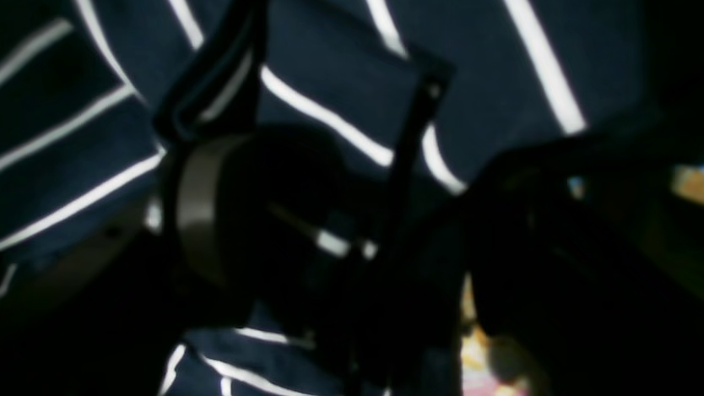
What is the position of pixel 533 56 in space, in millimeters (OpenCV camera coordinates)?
(39, -30, 98)

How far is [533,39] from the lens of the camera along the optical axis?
3.83 inches

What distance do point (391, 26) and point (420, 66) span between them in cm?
1.2

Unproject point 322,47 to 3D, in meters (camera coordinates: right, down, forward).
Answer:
(-0.007, -0.033, 0.101)

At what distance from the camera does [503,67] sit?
101 millimetres

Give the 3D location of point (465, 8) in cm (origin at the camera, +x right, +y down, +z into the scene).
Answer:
(2.5, -4.1, 10.0)

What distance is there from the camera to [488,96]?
0.327ft

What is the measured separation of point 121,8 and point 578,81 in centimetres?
11.1

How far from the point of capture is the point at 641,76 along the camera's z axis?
0.309 ft

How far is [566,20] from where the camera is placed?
95mm

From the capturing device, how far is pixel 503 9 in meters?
0.10

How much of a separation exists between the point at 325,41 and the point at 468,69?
3.2 cm

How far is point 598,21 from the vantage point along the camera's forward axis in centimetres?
9.4

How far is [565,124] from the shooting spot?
0.10m

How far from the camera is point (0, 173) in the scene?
15.8 centimetres
